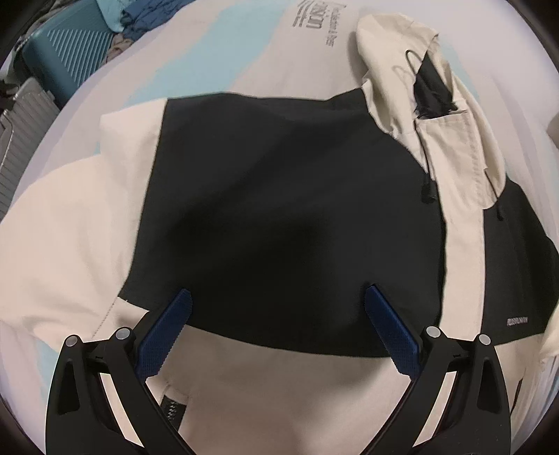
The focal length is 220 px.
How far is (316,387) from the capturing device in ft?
0.303

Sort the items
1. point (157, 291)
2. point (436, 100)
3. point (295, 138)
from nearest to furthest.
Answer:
point (157, 291)
point (295, 138)
point (436, 100)

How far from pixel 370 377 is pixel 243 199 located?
0.417 feet

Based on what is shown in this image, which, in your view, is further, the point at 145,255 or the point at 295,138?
the point at 295,138

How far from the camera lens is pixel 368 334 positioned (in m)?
0.102

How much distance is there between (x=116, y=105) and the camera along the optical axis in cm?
18.4

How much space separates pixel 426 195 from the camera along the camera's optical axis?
129mm

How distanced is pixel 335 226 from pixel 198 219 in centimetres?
7.7

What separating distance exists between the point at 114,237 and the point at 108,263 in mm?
17

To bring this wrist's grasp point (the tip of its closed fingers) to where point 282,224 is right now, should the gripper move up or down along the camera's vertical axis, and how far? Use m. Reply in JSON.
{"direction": "up", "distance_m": 0.038}

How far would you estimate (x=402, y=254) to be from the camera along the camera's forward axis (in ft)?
0.382

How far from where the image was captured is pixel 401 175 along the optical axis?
0.133 metres

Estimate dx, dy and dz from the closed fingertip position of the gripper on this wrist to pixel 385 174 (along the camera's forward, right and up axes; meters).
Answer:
(0.002, 0.075, 0.073)

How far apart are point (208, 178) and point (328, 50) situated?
271 millimetres

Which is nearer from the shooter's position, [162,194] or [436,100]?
[162,194]

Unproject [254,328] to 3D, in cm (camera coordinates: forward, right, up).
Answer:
(10.3, -1.2, -5.1)

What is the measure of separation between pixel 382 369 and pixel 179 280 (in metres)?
0.127

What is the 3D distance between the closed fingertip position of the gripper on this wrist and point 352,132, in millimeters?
122

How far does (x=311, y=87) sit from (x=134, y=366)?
0.249 meters

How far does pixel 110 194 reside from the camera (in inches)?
4.58

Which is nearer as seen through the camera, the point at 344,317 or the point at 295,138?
the point at 344,317

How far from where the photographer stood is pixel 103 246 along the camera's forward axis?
0.362 feet

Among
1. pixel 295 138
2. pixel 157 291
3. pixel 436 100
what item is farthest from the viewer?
pixel 436 100

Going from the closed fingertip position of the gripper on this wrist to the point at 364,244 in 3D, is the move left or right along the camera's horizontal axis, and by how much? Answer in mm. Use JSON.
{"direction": "right", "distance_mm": 51}

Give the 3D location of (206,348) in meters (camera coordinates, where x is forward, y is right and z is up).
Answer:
(0.099, -0.038, -0.064)

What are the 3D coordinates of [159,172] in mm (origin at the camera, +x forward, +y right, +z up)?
(111, -70, 34)

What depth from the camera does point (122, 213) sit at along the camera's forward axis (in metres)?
0.110
